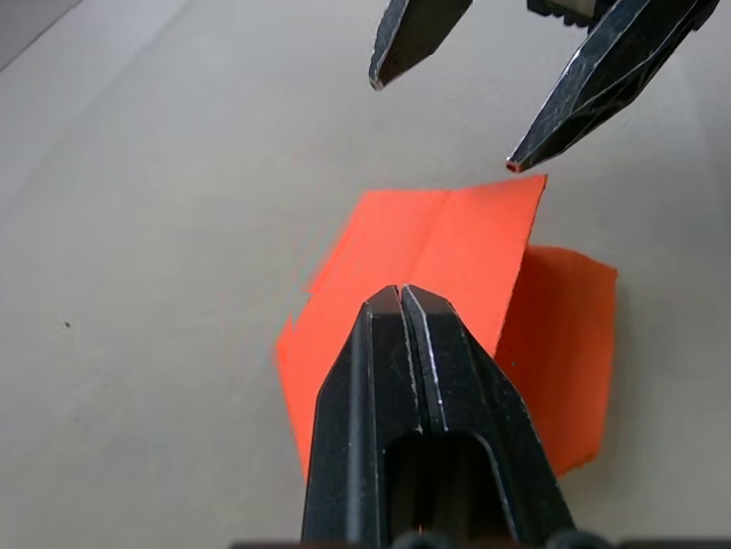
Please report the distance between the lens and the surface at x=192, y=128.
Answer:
8.4 in
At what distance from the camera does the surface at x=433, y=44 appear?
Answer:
6.1 in
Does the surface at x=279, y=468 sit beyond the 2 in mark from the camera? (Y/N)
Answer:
Y
